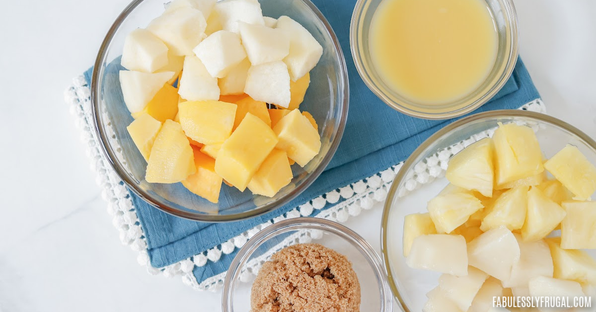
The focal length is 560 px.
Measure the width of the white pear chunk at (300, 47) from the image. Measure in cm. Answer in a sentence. The width of the white pear chunk at (300, 47) is 2.0 cm.
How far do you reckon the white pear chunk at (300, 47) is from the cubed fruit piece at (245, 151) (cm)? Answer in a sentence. A string stretched from the white pear chunk at (300, 47) to the cubed fruit piece at (245, 151) would measure 6.4 cm.
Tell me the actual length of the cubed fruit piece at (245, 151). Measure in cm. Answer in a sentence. Along its longest axis, the cubed fruit piece at (245, 151) measures 3.3 cm.
